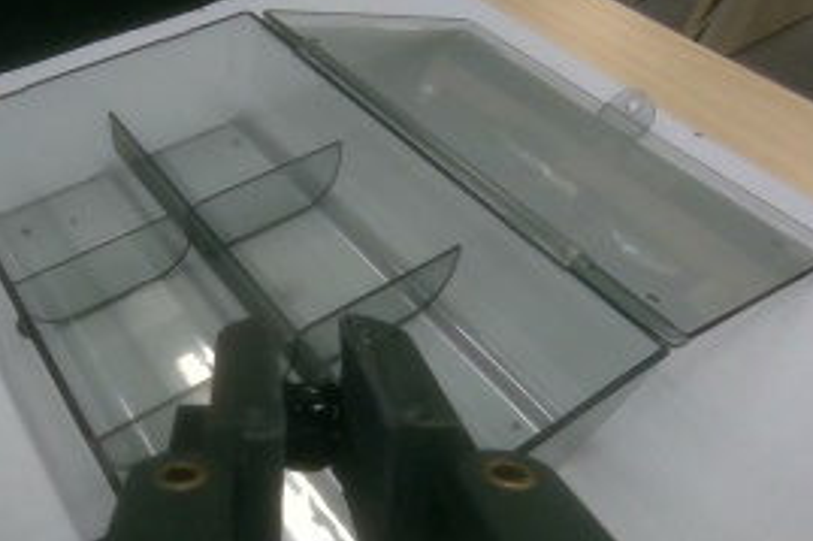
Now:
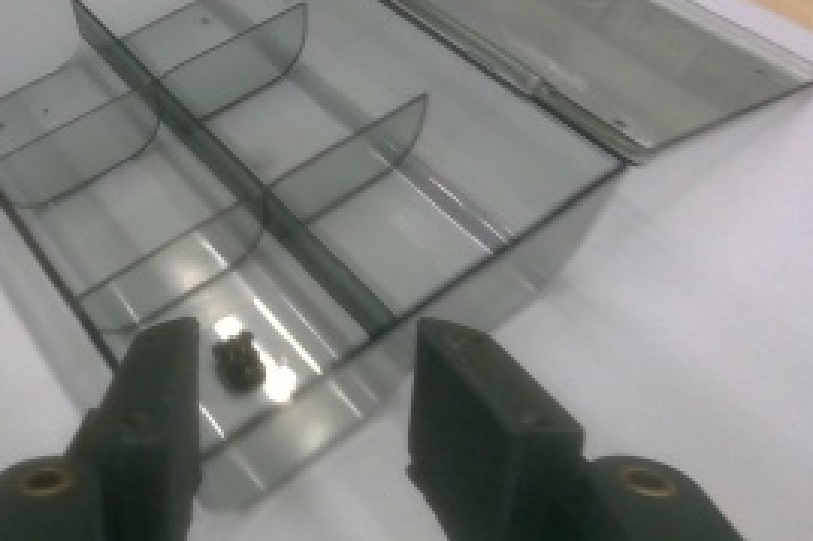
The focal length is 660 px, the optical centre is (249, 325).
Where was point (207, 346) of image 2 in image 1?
hidden
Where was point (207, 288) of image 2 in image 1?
hidden
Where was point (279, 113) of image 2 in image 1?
[307, 243]
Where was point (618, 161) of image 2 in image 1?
[658, 345]
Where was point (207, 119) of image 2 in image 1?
[234, 244]
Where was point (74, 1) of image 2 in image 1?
[112, 119]
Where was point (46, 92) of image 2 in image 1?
[76, 201]
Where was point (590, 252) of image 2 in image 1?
[617, 415]
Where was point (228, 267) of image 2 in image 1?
hidden
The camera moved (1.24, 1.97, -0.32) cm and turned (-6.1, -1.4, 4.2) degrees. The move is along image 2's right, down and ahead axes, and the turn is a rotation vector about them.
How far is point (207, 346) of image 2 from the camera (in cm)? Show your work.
In image 1: hidden, so can't triangulate
Depth: about 18.6 cm
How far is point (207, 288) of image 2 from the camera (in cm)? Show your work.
In image 1: hidden, so can't triangulate
Depth: about 19.6 cm
